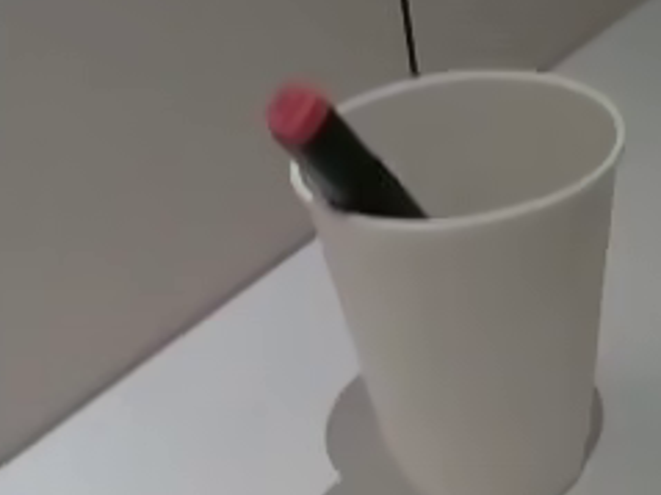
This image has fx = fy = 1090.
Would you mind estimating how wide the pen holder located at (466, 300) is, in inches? 2.9
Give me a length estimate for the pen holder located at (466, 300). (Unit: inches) 5.0
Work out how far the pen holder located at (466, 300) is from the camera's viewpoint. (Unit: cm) 26.5
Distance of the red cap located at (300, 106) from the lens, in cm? 23.7
